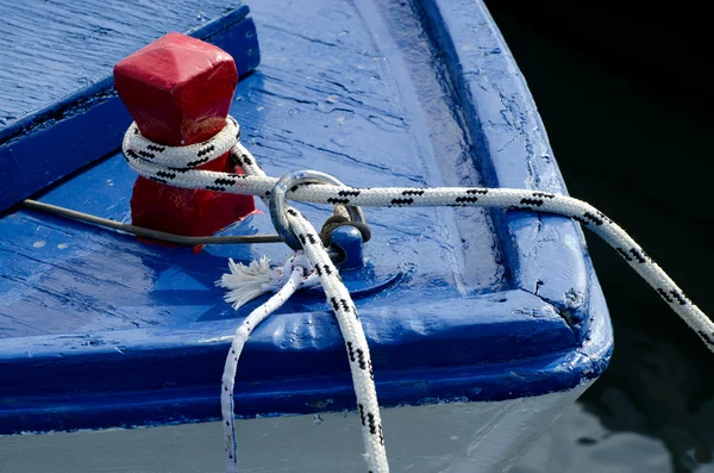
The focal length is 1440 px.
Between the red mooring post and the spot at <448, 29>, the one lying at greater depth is the spot at <448, 29>.
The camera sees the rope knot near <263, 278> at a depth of 39.2 inches.
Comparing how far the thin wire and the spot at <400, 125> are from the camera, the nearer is the thin wire.
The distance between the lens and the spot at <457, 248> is 41.6 inches.
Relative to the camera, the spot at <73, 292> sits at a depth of 40.1 inches.
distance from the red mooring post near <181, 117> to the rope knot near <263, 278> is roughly 4.9 inches
